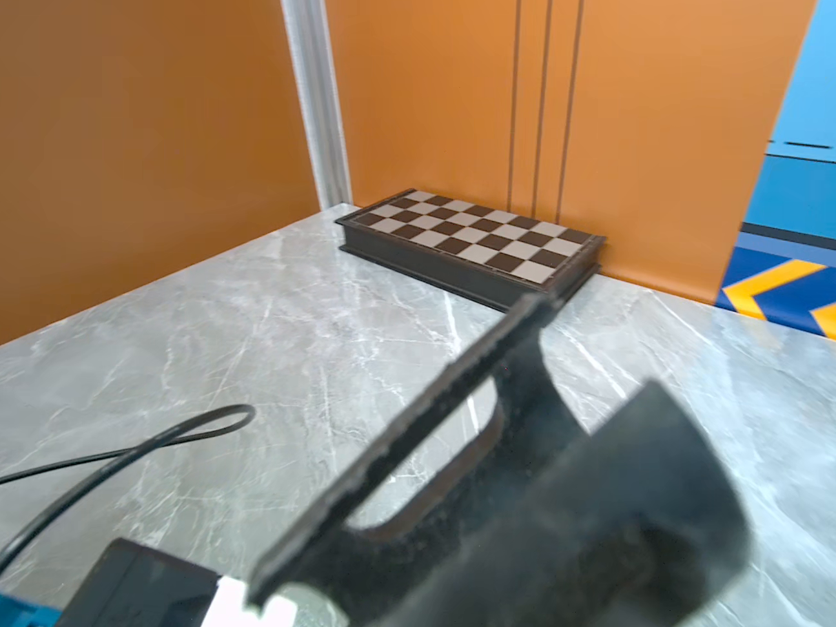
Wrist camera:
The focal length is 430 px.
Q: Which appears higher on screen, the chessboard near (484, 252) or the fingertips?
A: The chessboard near (484, 252)
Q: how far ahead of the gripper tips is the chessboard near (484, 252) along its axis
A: Approx. 418 mm
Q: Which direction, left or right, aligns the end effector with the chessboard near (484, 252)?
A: Right
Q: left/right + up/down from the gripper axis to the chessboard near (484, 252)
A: Right by 23 mm, down by 58 mm
